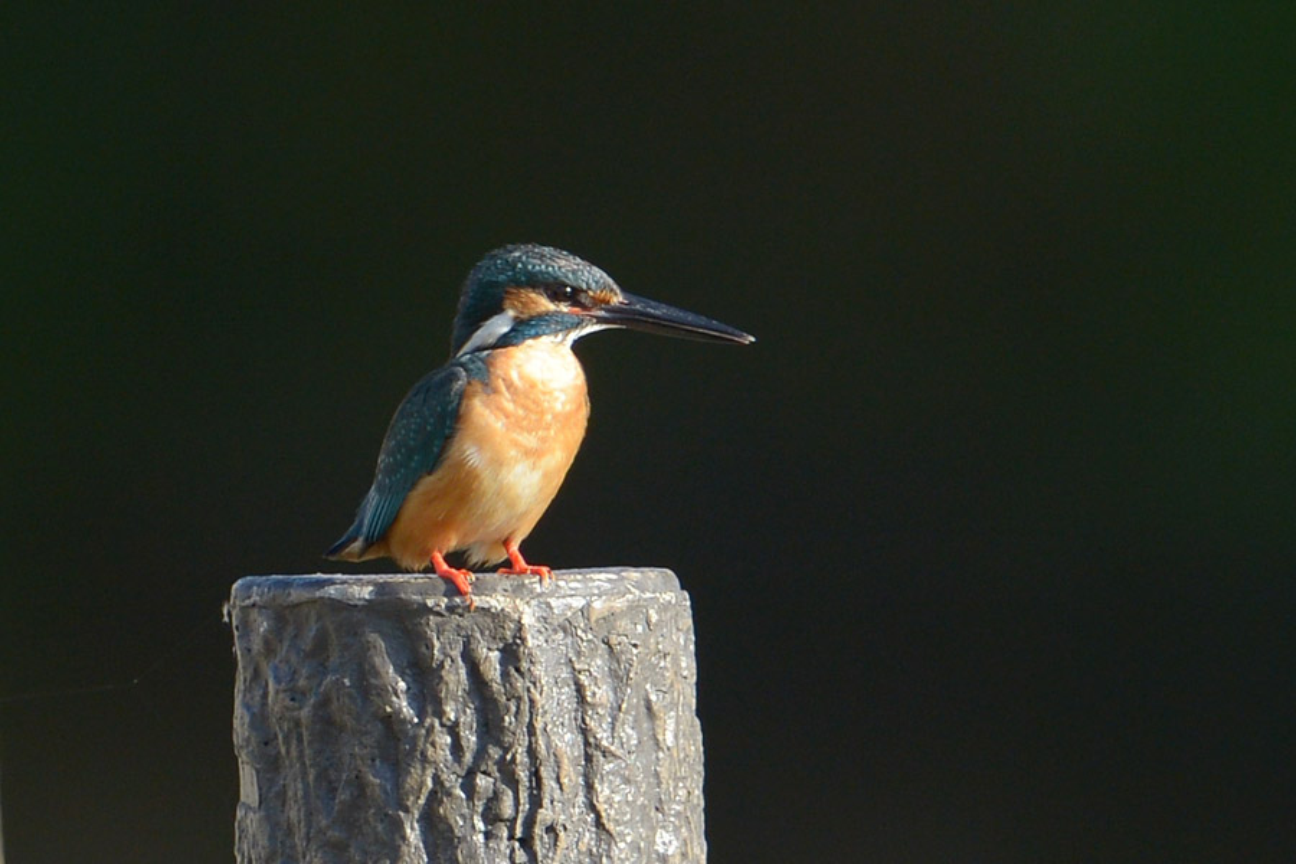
Q: How far does the kingfisher lie from the point of view of this shot?
A: 0.616 metres
